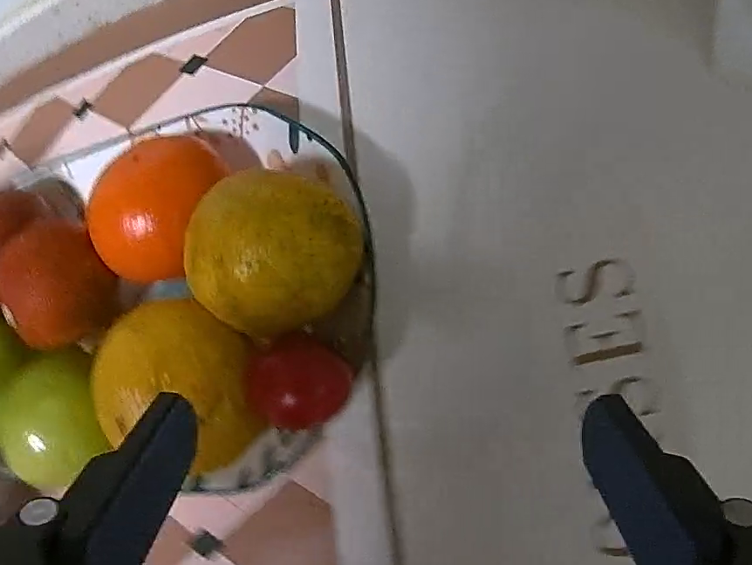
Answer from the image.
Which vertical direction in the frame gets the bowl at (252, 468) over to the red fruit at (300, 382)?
Up.
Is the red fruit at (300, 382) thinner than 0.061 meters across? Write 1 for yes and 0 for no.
1
